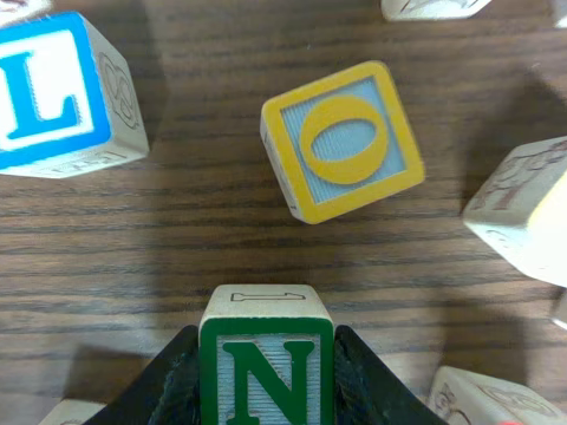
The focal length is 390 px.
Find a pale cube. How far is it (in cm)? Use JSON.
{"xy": [551, 210], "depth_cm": 8.7}
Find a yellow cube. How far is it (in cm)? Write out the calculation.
Location: (336, 130)
Edge pixels: (316, 82), (363, 204)
Span in pixels = sqrt((363 - 316)^2 + (204 - 82)^2) = 131 px
Actual span: about 2.9 cm
Depth = focal length * actual span / span in pixels = 390 * 2.9 / 131 = 8.6 cm
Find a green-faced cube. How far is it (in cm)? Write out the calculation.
Location: (267, 331)
Edge pixels: (200, 354), (331, 354)
Span in pixels = 331 - 200 = 131 px
Actual span: about 2.8 cm
Depth = focal length * actual span / span in pixels = 390 * 2.8 / 131 = 8.3 cm
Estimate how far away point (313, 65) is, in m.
0.114
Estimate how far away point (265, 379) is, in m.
0.082
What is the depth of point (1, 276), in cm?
11.5
